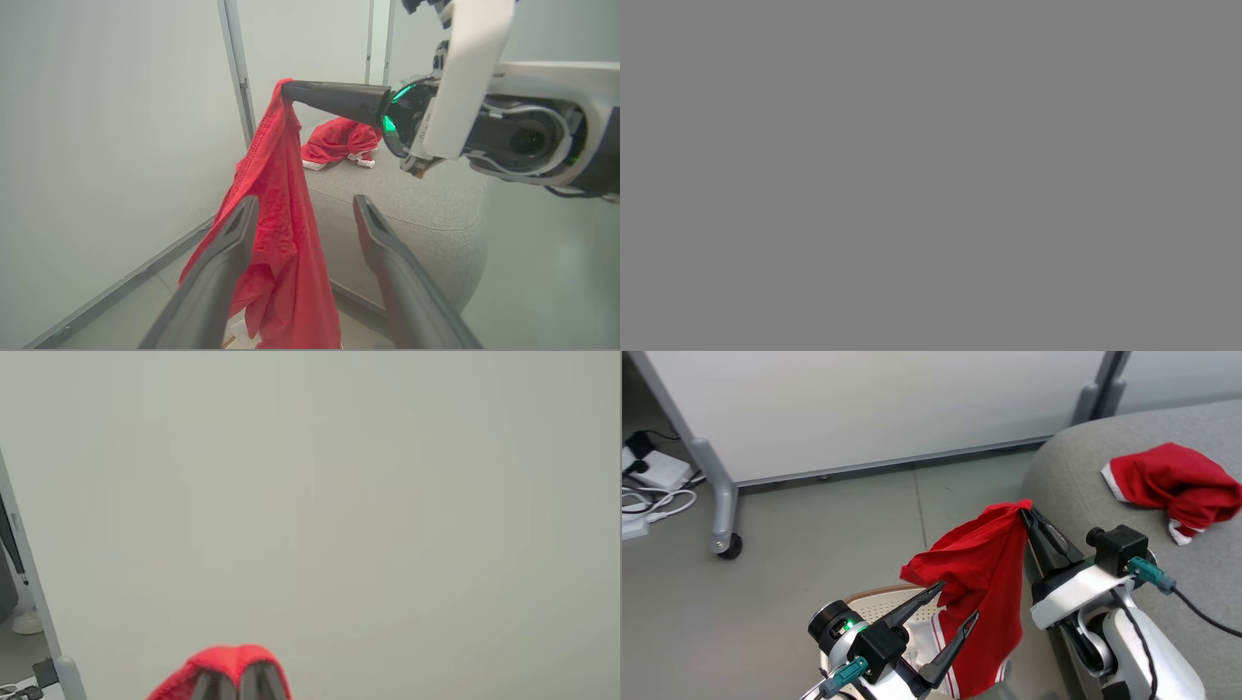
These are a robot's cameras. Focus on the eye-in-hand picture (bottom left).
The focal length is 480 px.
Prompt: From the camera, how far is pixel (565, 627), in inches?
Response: 26.3 in

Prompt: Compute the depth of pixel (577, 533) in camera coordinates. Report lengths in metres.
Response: 0.638 m

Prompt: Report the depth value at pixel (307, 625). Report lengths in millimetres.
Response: 717 mm

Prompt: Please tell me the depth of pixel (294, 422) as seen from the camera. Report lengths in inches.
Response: 25.4 in

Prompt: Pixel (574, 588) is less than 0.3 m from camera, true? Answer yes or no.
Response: no

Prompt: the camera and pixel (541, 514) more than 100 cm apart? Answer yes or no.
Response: no

